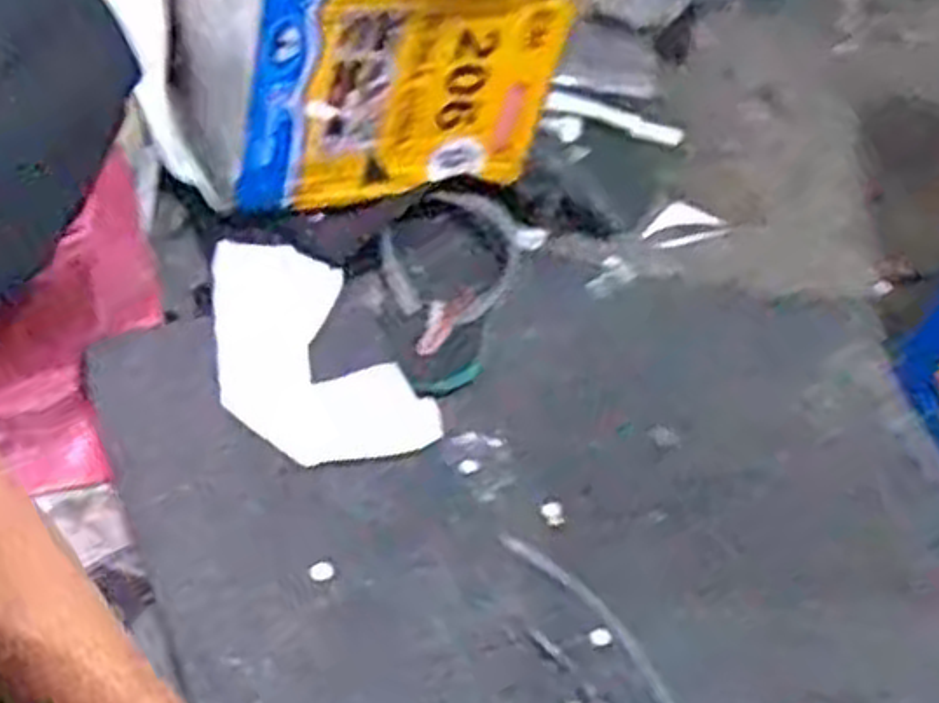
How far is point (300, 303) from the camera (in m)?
0.896
